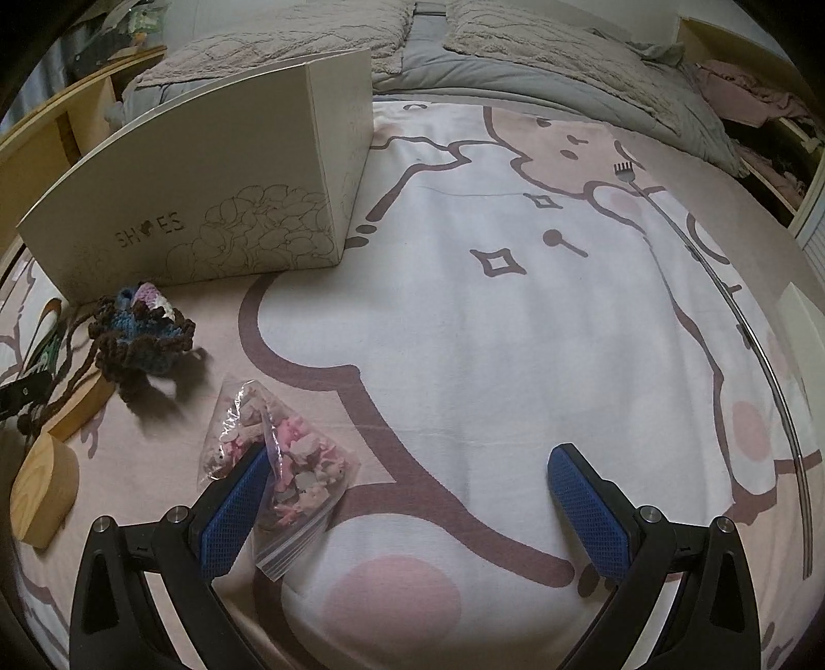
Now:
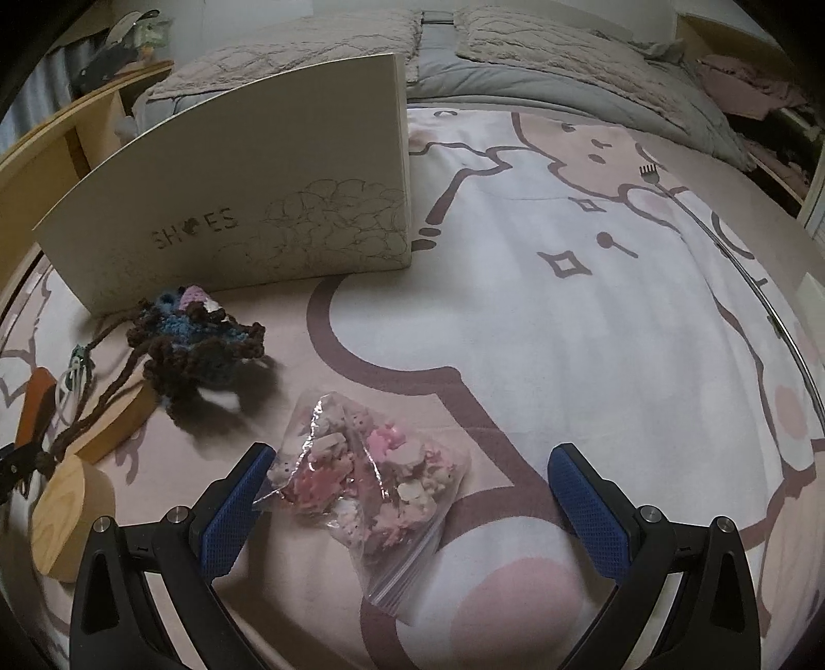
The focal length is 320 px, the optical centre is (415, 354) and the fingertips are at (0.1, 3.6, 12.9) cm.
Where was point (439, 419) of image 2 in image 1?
[335, 415]
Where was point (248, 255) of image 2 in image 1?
[195, 255]
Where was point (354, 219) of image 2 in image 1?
[282, 221]
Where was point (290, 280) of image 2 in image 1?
[232, 277]
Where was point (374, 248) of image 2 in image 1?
[302, 248]
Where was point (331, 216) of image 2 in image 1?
[261, 219]
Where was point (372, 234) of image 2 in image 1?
[299, 235]
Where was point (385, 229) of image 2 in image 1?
[311, 229]
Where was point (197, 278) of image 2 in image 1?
[154, 273]
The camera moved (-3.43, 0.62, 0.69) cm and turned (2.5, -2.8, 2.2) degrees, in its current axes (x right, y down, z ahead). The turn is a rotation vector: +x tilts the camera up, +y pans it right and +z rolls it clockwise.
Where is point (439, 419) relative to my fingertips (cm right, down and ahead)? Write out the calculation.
Match in image 1: (335, 415)
Lens distortion: small
Without the rotation = (335, 415) rotated by (-2.5, 2.8, -2.2) degrees = (353, 432)
Parallax in x = 353 - 439 = -86 px
Pixels from centre = 353 - 415 = -62 px
Depth = (focal length · move right - pixels from centre · move ahead) / parallax = (320 · (-3.43) - (-62) · 0.69) / (-86) = (-1097.6 - (-42.78)) / (-86) = -1054.82 / (-86) = 12.3 cm
Right of the camera = (x - centre x) · depth / focal length = (439 - 415) · 12.3 / 320 = 0.9 cm
Down from the camera = (y - centre y) · depth / focal length = (419 - 354) · 12.3 / 320 = 2.5 cm
Offset = (right, down, depth) - fingertips = (0.9, 2.5, 12.3) - (0.1, 3.6, 12.9) = (0.8, -1.1, -0.6) cm
Would closing now pinch that exact spot? maybe
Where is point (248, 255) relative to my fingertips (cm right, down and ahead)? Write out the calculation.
Match in image 1: (195, 255)
Lens distortion: too large to triangulate
Depth by eye ≈ 15.3 cm
Right of the camera ≈ -9.2 cm
Down from the camera ≈ -5.4 cm
Offset = (right, down, depth) - fingertips = (-9.2, -5.4, 15.3) - (0.1, 3.6, 12.9) = (-9.3, -9.0, 2.4) cm
Would closing now pinch that exact spot? no
